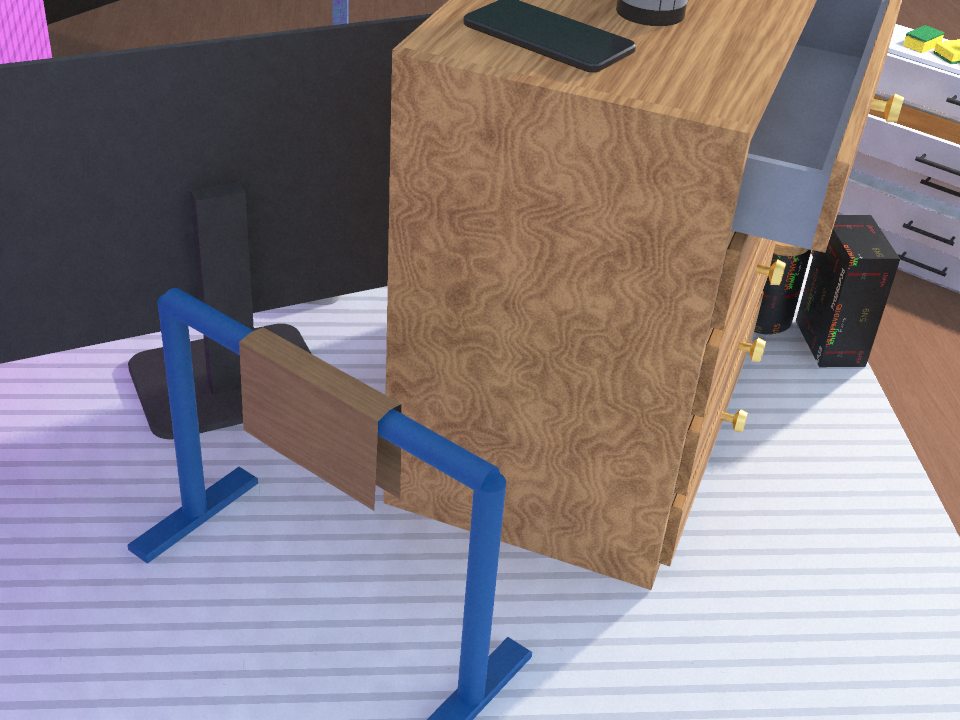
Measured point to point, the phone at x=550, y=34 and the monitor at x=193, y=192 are 0.46 metres apart.
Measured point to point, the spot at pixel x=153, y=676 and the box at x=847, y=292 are 0.95 metres apart.
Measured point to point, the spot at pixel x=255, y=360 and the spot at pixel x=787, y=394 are 0.76 metres apart.
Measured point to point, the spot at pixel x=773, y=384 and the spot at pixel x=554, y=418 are 0.49 metres apart.
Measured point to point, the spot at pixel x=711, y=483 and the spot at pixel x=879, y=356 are 1.68 metres apart.
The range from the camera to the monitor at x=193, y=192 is 1.34 metres.
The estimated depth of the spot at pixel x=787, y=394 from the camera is 1.58 metres.
